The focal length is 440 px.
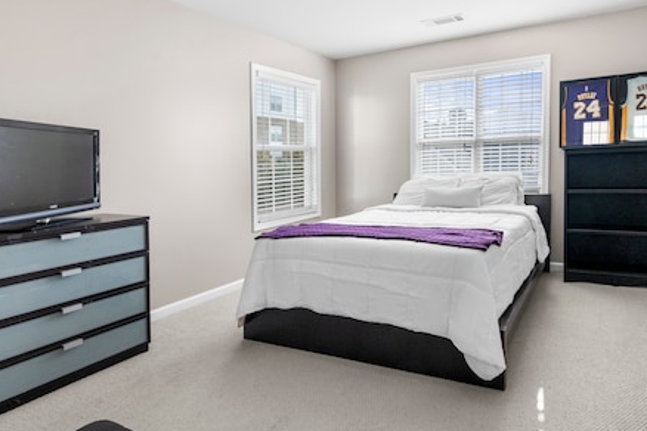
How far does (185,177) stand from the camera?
372 centimetres

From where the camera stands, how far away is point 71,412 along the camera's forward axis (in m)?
2.30

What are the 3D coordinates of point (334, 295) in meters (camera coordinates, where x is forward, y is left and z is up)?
(2.59, -0.07, -0.46)

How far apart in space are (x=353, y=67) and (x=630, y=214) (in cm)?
343

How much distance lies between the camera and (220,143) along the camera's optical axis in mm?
4001

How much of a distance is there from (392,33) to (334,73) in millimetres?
1256

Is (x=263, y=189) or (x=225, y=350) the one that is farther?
(x=263, y=189)

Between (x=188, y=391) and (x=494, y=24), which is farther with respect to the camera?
(x=494, y=24)

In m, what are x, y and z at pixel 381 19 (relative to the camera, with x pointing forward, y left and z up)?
(3.89, -0.55, 1.83)

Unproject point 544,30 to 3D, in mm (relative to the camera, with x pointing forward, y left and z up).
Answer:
(3979, -2193, 1841)

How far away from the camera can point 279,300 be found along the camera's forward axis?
9.23 ft

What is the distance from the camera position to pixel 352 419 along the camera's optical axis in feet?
6.68

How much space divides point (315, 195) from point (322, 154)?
1.67 feet

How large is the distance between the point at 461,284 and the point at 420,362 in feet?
1.66

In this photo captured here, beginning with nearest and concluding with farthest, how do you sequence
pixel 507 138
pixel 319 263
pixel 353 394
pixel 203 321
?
pixel 353 394 < pixel 319 263 < pixel 203 321 < pixel 507 138

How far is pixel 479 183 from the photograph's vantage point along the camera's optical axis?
4076mm

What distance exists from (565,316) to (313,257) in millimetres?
1891

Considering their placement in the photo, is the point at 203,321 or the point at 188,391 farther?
the point at 203,321

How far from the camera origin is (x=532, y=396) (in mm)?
2097

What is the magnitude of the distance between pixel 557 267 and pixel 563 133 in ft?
4.40

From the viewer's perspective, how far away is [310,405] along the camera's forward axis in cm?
218

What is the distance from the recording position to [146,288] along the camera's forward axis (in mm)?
2953

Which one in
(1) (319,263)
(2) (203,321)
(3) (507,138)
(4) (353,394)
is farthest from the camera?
(3) (507,138)
